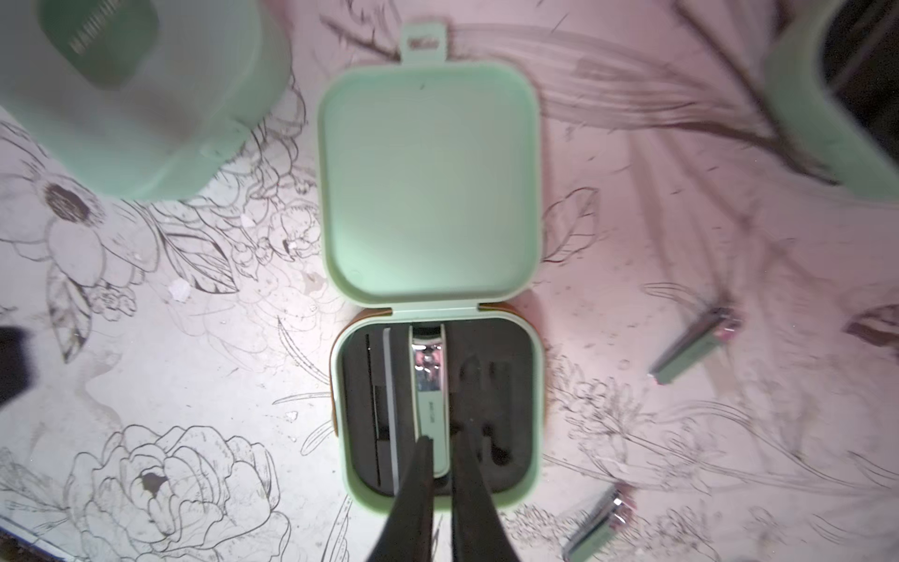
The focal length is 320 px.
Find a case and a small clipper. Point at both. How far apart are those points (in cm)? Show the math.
Case: pixel (429, 127), depth ≈ 15.8 cm
Small clipper: pixel (429, 338), depth ≈ 15.8 cm
Gap across the image ≈ 9.8 cm
Depth gap = 15.8 − 15.8 = 0.0 cm
Total distance = √(gap across the image² + depth gap²) = √(9.8² + 0.0²) = 9.8 cm
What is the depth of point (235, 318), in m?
0.17
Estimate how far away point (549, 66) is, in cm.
15.5
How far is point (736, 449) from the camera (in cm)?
18.9
